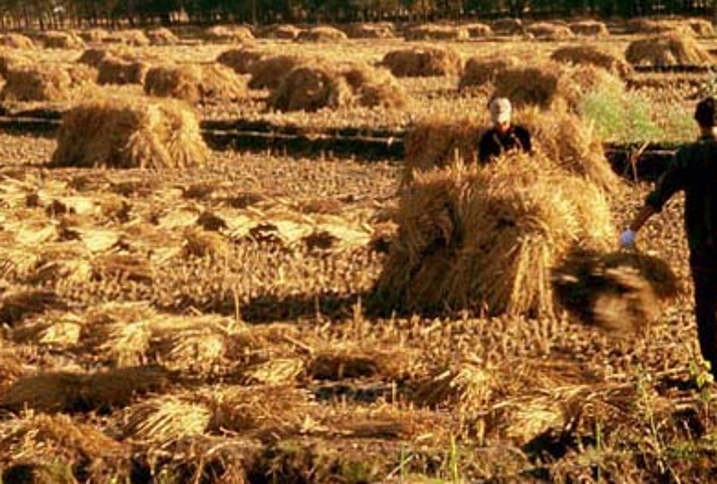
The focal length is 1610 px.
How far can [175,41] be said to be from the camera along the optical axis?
53.7 meters

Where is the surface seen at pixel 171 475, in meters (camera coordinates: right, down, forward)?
(-0.78, 0.97, 6.65)

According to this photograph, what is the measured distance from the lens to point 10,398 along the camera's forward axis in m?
7.85

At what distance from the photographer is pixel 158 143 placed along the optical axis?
19.9 m

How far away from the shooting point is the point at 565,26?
4902 centimetres

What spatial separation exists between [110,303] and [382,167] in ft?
28.1

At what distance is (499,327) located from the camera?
9.43m

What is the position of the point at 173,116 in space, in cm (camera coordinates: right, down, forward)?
(-233, -158, 2030)

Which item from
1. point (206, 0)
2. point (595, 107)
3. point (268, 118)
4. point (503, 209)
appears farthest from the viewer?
point (206, 0)

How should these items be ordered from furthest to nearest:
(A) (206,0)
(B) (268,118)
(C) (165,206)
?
(A) (206,0)
(B) (268,118)
(C) (165,206)

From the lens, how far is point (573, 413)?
6.99 m

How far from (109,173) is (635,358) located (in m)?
11.8

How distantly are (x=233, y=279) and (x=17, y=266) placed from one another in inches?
69.5

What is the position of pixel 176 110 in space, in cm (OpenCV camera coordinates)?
(-230, -166, 2046)

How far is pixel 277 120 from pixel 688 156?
1611cm

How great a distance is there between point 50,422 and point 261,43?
1612 inches

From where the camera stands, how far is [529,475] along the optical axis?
6298mm

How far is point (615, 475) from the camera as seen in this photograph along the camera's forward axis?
6.33m

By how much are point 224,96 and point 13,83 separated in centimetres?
446

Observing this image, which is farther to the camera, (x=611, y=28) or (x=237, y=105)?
(x=611, y=28)

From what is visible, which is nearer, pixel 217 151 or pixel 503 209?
pixel 503 209

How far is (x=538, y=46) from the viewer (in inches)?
1552

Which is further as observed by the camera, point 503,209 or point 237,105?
point 237,105
